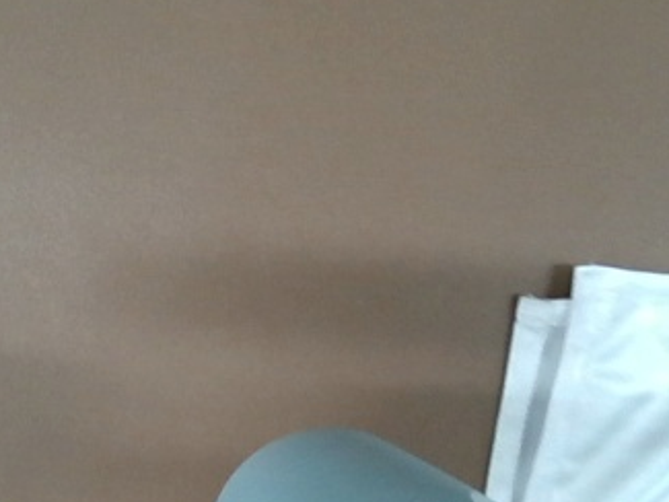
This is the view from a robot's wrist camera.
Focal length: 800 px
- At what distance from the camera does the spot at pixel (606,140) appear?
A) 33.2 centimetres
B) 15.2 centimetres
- A)
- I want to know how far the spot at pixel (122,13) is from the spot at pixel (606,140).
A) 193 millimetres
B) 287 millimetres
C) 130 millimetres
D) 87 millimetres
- A)
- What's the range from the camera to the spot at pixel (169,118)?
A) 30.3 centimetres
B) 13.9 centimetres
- A)
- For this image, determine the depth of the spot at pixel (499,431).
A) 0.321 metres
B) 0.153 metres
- A)
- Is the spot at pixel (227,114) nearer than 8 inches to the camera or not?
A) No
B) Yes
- A)
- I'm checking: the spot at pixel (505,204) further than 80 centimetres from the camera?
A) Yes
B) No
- B)
